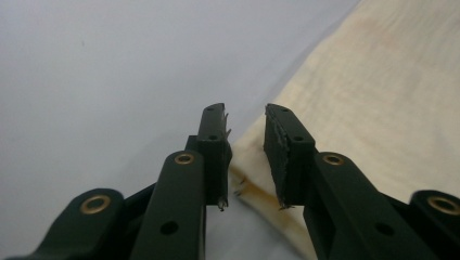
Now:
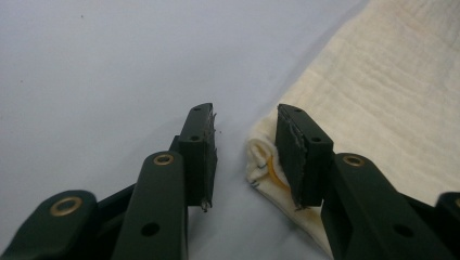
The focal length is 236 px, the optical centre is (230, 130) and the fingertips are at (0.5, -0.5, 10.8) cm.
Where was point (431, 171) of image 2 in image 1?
[396, 178]
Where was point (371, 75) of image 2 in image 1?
[345, 88]
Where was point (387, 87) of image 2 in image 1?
[359, 100]
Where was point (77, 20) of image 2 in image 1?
[79, 47]
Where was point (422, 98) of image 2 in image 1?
[390, 110]
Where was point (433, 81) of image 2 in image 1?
[401, 94]
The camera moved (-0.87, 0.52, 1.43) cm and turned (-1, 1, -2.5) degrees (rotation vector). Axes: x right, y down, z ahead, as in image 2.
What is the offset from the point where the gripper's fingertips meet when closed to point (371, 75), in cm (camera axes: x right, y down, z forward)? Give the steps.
In image 1: (345, 88)
Lens distortion: small
Corrected for the turn = (345, 88) rotated by (1, -1, 2.5) degrees = (342, 89)
Shift in x = 342 - 371 = -29 px
Pixels from centre = 342 - 230 = 112 px
Depth = (focal length · move right - pixels from centre · move ahead) / shift = (236 · (-0.87) - 112 · 1.43) / (-29) = (-205.32 - 160.16) / (-29) = -365.48 / (-29) = 12.6 cm
Right of the camera = (x - centre x) · depth / focal length = (371 - 230) · 12.6 / 236 = 7.5 cm
Down from the camera = (y - centre y) · depth / focal length = (75 - 130) · 12.6 / 236 = -2.9 cm
From the fingertips = (right, down, depth) - fingertips = (7.5, -2.9, 12.6) - (0.5, -0.5, 10.8) = (7.0, -2.4, 1.8) cm
Between the fingers? no
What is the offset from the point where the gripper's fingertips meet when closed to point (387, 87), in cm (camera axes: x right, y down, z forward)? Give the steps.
In image 1: (359, 100)
Lens distortion: small
Corrected for the turn = (359, 100) rotated by (1, -1, 2.5) degrees = (355, 102)
Shift in x = 355 - 387 = -32 px
Pixels from centre = 355 - 230 = 125 px
Depth = (focal length · move right - pixels from centre · move ahead) / shift = (236 · (-0.87) - 125 · 1.43) / (-32) = (-205.32 - 178.75) / (-32) = -384.07 / (-32) = 12.0 cm
Right of the camera = (x - centre x) · depth / focal length = (387 - 230) · 12.0 / 236 = 8.0 cm
Down from the camera = (y - centre y) · depth / focal length = (87 - 130) · 12.0 / 236 = -2.2 cm
From the fingertips = (right, down, depth) - fingertips = (8.0, -2.2, 12.0) - (0.5, -0.5, 10.8) = (7.5, -1.7, 1.2) cm
Between the fingers? no
